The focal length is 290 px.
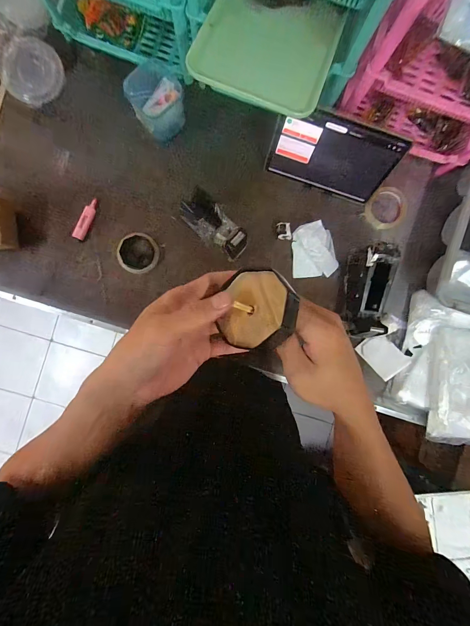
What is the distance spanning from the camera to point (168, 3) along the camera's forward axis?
1.597ft

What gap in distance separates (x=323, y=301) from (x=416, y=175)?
37.6 centimetres

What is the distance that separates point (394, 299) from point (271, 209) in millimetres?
368

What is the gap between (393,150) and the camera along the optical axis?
1.803ft

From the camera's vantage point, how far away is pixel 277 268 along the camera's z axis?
0.704 m

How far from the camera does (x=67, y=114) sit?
0.680m

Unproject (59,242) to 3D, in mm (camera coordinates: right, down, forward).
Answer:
(-401, -161, 658)

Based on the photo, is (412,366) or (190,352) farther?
(412,366)

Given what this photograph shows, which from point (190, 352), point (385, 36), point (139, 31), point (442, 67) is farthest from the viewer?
point (139, 31)

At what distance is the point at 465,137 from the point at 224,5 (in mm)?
564

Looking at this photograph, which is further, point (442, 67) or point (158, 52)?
point (158, 52)

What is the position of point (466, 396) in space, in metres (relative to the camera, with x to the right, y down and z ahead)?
(0.528, 0.191, 0.655)

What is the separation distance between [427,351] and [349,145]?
48.1 centimetres

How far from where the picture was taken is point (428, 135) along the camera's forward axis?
65.1 centimetres

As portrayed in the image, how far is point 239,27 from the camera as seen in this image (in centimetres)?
49.1

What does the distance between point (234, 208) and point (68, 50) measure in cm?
48.6

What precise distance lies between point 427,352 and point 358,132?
495 mm

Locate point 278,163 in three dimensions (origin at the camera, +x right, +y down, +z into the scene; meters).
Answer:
(0.097, -0.330, 0.637)

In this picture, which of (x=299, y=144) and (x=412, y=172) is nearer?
(x=299, y=144)

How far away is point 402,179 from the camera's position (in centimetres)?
70.0

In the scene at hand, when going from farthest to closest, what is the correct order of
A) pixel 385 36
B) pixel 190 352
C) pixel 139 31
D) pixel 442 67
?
1. pixel 139 31
2. pixel 442 67
3. pixel 385 36
4. pixel 190 352

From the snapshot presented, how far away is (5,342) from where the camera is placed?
1.558m

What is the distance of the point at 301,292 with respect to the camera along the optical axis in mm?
699
